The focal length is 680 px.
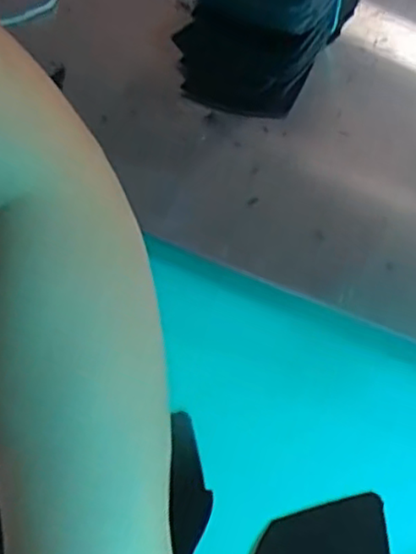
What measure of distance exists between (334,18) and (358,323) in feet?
0.678

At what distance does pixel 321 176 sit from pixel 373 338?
10.9 cm

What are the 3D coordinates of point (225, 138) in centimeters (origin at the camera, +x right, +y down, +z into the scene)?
(1.3, -8.6, 43.5)

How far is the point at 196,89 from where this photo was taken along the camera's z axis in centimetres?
45.6

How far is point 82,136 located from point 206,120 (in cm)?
17.3

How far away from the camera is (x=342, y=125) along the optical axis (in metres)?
0.433

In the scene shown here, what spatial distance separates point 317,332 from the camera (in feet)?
1.248

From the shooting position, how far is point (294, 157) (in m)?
0.422

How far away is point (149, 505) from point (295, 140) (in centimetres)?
25.4

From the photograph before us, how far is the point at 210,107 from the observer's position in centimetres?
45.0

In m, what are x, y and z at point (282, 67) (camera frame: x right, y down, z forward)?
(0.049, -0.131, 0.437)

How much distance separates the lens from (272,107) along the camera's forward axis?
1.462 ft

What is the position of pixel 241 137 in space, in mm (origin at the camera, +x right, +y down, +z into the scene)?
(23, -86, 434)

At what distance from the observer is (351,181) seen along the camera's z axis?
414 millimetres

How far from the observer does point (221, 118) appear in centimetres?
44.4

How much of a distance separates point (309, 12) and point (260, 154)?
0.085 metres

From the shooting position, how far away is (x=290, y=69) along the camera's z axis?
439mm
